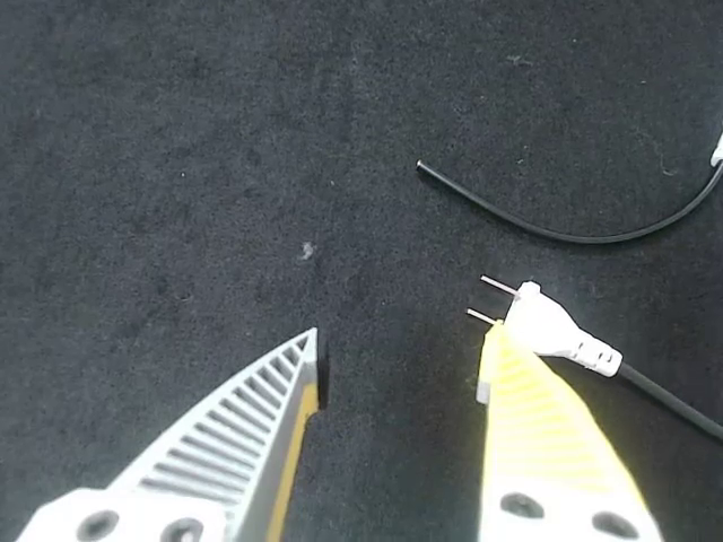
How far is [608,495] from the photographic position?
3.00 inches

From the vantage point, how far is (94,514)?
7.2 cm

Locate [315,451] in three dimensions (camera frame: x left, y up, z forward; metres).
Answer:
(0.011, -0.061, 0.169)

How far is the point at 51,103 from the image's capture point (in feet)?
0.655

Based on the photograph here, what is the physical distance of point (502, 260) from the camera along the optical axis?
184mm

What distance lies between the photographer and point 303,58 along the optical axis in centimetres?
20.4

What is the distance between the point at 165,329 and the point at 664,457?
172mm

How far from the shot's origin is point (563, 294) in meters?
0.181

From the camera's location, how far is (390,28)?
207mm

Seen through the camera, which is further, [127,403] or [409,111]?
[409,111]

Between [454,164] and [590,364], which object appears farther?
[454,164]

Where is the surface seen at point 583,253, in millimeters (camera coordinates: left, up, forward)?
(-84, 4, 184)

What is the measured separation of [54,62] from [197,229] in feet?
0.304

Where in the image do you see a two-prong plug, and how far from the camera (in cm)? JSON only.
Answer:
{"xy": [539, 322], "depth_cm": 16.7}

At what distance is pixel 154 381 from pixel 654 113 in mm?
209

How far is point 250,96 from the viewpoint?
200 mm

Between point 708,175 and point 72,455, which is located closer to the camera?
point 72,455
